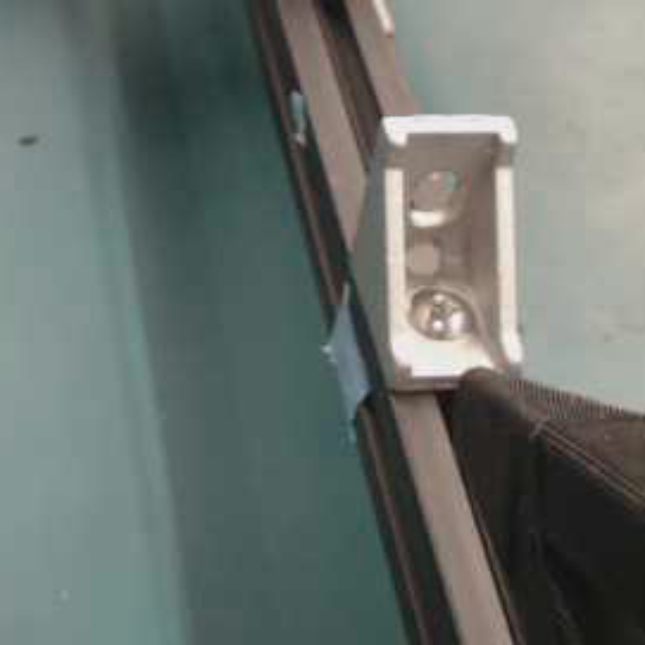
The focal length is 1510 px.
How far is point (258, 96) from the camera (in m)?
0.32
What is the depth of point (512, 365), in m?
0.21
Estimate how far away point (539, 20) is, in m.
0.35
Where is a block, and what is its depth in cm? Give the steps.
Location: (443, 248)
Opposite edges: (431, 114), (440, 385)
Apparent span = √((440 − 431)² + (385 − 114)²) = 271 px
Physical span ≈ 3.8 cm
Depth = focal length × physical span ÷ apparent span = 1510 × 3.8 ÷ 271 = 21.2 cm
